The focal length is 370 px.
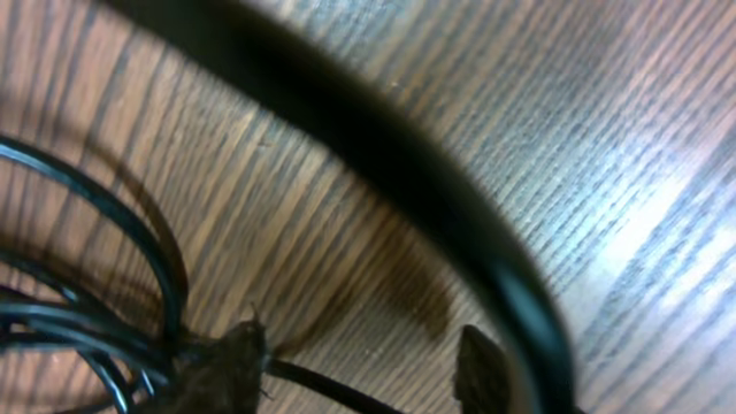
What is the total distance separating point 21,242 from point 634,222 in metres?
0.169

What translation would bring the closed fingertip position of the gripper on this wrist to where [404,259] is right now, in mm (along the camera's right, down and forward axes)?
(11, -20, 6)

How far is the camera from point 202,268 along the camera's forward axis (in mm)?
106

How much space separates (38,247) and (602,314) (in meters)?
0.162

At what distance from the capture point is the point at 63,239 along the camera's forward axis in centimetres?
10.7

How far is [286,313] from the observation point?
0.358 feet

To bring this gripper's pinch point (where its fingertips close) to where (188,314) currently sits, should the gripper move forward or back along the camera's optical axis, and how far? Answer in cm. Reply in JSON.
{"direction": "forward", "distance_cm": 1.8}

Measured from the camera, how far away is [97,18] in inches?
3.41

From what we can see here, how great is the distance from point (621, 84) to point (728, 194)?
3.9cm

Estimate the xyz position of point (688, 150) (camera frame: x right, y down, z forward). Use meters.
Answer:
(0.075, -0.013, 0.085)

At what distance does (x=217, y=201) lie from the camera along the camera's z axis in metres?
0.099

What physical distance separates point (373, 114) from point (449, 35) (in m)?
0.024

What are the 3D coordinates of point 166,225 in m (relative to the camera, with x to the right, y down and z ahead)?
(-0.055, 0.006, 0.103)

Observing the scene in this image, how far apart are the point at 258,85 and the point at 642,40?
0.281 feet

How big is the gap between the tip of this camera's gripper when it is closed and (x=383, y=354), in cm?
2.0

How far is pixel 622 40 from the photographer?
79mm

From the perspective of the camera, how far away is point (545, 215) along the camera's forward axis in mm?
93

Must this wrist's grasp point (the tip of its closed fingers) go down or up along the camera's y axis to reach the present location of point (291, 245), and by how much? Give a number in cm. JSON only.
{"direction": "up", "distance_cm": 2.4}

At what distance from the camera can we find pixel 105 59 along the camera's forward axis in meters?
0.089

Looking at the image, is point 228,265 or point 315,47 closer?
point 315,47

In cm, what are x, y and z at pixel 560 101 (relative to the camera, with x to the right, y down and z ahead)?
(4.4, -2.4, 8.4)

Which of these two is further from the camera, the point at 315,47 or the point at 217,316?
the point at 217,316

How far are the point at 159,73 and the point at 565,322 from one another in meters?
0.124

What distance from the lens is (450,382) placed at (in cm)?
11.3

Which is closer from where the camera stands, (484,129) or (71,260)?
(484,129)
